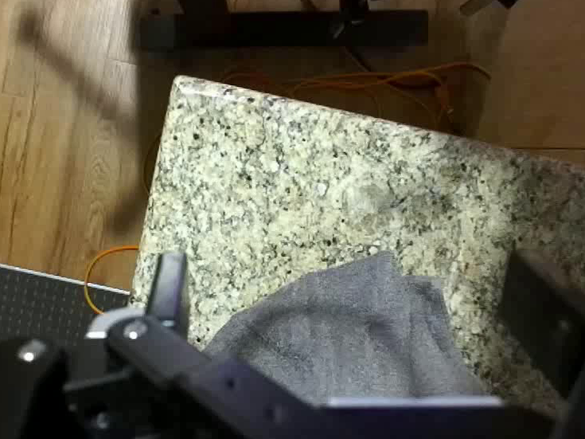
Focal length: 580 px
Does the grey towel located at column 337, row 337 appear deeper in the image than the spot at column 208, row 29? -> no
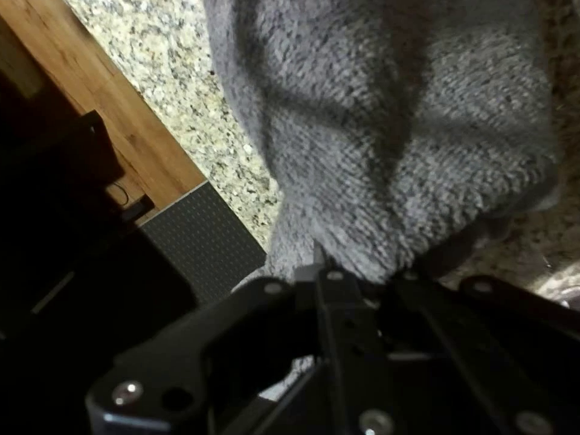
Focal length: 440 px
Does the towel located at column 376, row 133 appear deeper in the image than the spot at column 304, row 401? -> yes
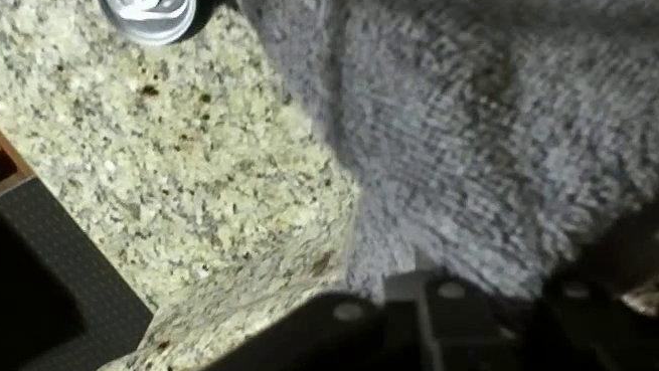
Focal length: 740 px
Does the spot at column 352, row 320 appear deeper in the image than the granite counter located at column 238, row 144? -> no
